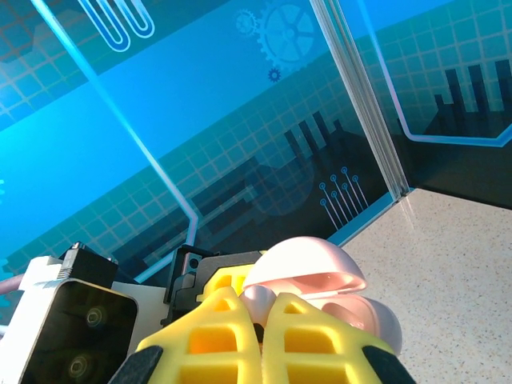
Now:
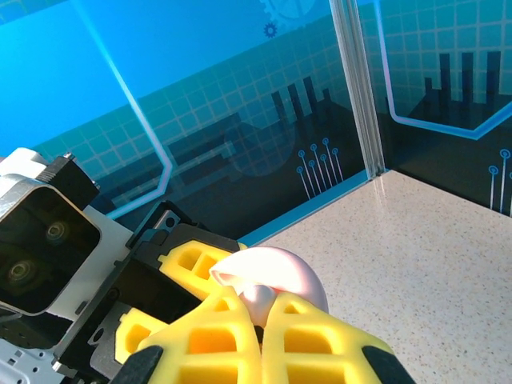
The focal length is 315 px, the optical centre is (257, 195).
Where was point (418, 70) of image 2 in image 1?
[426, 88]
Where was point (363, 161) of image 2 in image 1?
[385, 183]
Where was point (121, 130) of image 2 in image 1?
[145, 190]
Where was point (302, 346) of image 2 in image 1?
on the gripper
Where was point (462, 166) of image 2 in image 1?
[492, 175]
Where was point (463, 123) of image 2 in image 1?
[484, 132]
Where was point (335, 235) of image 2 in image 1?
[372, 264]
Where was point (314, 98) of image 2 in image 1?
[326, 131]
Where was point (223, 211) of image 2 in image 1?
hidden
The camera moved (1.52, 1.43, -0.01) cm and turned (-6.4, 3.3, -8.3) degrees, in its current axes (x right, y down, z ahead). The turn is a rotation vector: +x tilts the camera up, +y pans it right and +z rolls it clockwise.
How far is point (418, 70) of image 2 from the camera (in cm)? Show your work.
Same point in image 1: (426, 88)
Lens distortion: small
With the camera's turn undone = (426, 88) rotated by (6.4, -3.3, 8.3) degrees = (426, 76)
Disparity in x = 426 - 418 = 8 px, too small to triangulate
Depth by eye ≈ 61.4 cm
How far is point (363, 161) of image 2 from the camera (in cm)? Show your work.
Same point in image 1: (385, 183)
Lens distortion: small
With the camera's turn undone = (385, 183) rotated by (6.4, -3.3, 8.3) degrees = (368, 165)
Disparity in x = 368 - 363 = 5 px, too small to triangulate
Depth by eye ≈ 88.1 cm
